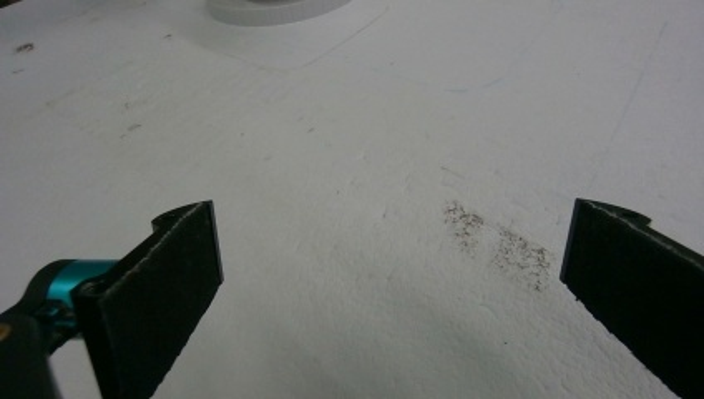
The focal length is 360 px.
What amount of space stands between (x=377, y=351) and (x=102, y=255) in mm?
143

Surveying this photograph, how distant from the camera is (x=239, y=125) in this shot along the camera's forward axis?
235 millimetres

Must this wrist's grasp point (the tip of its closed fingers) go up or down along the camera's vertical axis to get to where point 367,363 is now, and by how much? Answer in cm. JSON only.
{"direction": "down", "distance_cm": 5.3}

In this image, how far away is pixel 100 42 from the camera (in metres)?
0.35

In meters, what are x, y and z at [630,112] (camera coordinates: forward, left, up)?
(0.202, -0.157, 0.049)

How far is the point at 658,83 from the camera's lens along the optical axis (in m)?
0.21

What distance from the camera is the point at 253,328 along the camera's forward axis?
14.4 cm

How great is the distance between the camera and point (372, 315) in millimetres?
142

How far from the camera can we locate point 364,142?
210 mm

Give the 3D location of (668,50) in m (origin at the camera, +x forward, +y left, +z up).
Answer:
(0.235, -0.207, 0.097)

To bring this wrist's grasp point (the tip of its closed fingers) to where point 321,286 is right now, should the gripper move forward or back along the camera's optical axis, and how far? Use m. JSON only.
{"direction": "forward", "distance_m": 0.041}

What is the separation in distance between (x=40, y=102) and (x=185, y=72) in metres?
0.12

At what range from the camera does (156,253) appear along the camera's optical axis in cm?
6.8

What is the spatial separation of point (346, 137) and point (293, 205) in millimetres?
57

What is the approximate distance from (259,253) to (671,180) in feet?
0.64

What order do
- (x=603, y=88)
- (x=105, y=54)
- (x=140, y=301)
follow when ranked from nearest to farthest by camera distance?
(x=140, y=301), (x=603, y=88), (x=105, y=54)

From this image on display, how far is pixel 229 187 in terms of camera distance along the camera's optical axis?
0.651ft

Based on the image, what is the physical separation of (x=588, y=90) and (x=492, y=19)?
0.372 ft

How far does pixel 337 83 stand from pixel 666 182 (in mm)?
193

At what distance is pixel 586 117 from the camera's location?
20.3cm

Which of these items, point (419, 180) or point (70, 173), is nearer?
point (419, 180)

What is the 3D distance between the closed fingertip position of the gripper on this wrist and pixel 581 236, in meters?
0.05

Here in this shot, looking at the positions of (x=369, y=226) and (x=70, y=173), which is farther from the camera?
(x=70, y=173)

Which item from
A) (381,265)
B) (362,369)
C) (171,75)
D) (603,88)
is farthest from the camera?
(171,75)

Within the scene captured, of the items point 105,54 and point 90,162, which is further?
point 105,54

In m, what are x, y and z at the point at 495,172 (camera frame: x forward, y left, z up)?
(0.184, -0.073, 0.014)

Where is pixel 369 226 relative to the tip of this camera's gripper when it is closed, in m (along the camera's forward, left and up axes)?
(0.058, 0.001, -0.007)
